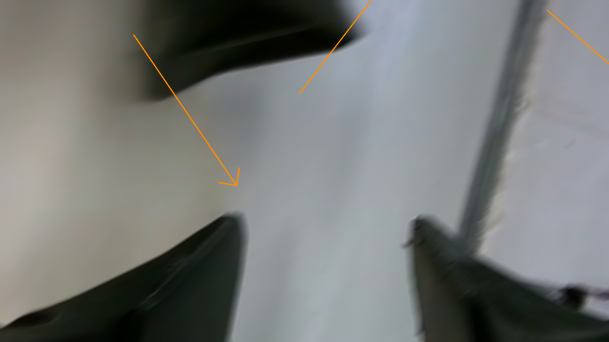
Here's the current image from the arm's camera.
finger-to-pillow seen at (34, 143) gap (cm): 19
